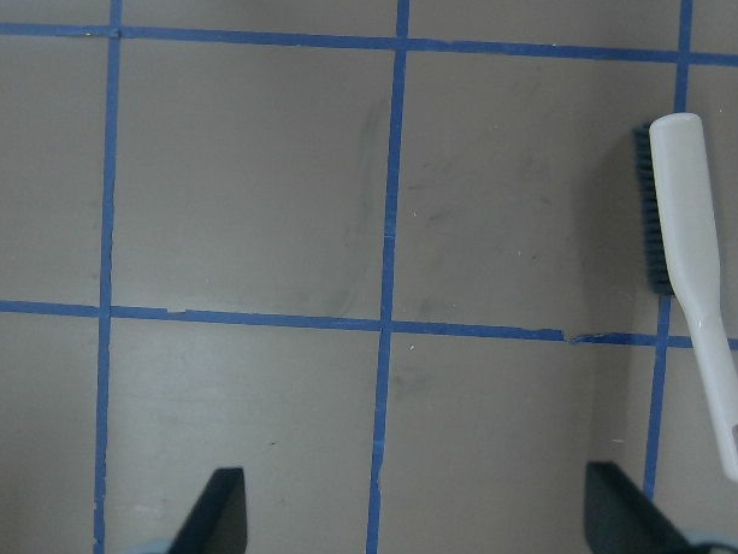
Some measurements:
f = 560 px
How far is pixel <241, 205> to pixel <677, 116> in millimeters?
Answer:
349mm
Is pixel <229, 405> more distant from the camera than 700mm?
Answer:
no
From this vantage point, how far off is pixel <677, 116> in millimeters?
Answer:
415mm
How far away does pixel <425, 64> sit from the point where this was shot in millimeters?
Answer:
466mm
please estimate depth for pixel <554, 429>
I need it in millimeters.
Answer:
484mm
